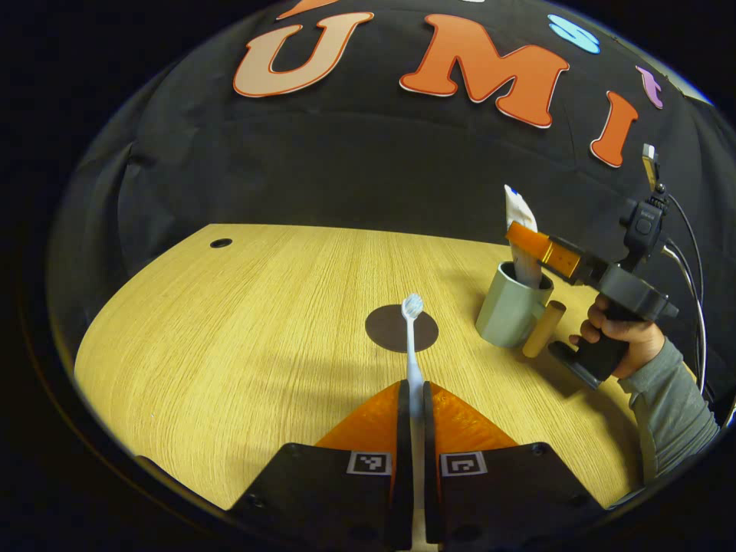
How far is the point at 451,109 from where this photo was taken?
418 mm

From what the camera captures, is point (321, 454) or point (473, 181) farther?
point (473, 181)

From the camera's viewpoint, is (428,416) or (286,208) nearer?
(428,416)

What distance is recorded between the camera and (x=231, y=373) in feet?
0.85

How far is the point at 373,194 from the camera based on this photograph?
0.58 meters

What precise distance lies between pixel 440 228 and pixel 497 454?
0.65m

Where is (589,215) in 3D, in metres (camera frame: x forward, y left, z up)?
(0.535, -0.712, 0.243)

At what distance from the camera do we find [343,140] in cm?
49.0

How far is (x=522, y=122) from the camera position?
0.41 m

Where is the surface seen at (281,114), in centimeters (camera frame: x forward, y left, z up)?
(43.5, 22.9, 42.5)

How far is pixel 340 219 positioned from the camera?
63.2 cm

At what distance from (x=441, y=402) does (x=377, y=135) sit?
0.58 metres

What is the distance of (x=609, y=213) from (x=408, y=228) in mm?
737

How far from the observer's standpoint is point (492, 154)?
48.8 centimetres

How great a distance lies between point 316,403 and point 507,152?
710 millimetres

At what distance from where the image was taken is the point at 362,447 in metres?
0.07

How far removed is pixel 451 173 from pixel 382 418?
1.986ft

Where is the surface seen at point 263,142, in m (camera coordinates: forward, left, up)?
(0.481, 0.277, 0.366)

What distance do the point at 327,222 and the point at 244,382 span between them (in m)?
0.49

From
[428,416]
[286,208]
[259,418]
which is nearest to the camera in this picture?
[428,416]

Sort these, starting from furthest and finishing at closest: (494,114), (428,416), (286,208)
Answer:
(286,208), (494,114), (428,416)

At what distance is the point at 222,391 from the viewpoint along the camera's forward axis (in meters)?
0.23

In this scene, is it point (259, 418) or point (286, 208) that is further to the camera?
point (286, 208)
